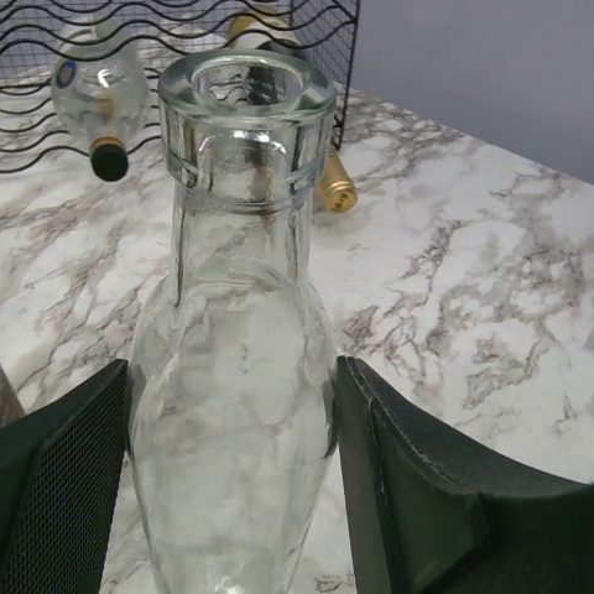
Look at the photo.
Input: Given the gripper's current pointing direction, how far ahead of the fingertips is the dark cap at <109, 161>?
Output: Roughly 10.4 in
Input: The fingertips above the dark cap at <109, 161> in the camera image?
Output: No
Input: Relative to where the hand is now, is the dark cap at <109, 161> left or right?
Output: Left
